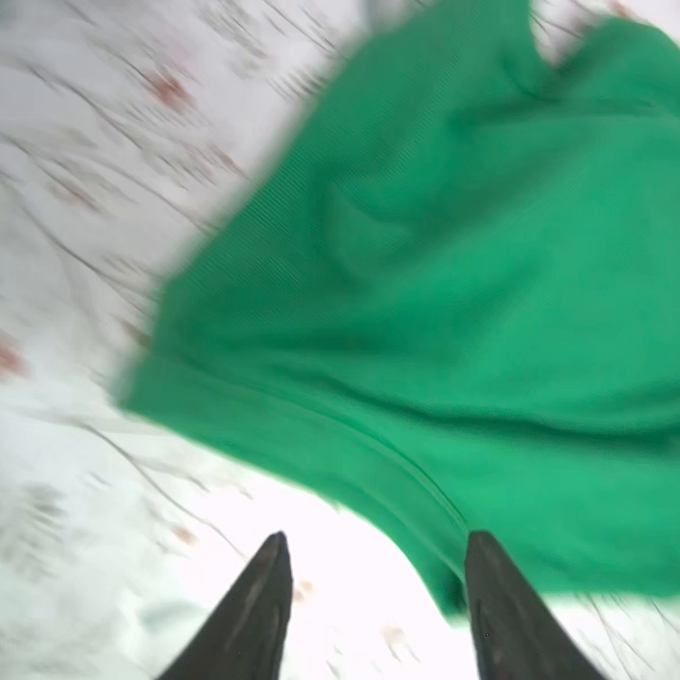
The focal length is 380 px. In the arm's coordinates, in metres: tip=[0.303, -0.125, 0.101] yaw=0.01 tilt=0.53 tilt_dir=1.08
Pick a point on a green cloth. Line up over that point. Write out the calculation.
Green cloth: pixel (500, 322)
Where the gripper would land: (331, 448)
Gap right in the image ≈ 0.086 m
Gap up in the image ≈ 0.058 m
Image right, in the arm's axes = (cos(yaw), sin(yaw)) = (cos(0.01), sin(0.01)) = (1.000, 0.010)
Image up, in the arm's axes = (-sin(yaw), cos(yaw)) = (-0.010, 1.000)
Move = gap right × image right + gap up × image up = 0.086 × (1.000, 0.010) + 0.058 × (-0.010, 1.000) = (0.085, 0.059) m
Goal = tip + move = (0.303, -0.125) + (0.085, 0.059) = (0.388, -0.066) m
Length of the move = √(0.085² + 0.059²) = 0.103 m
Lined up to begin with (within 0.02 m)? 0.103 ≥ 0.02, so no
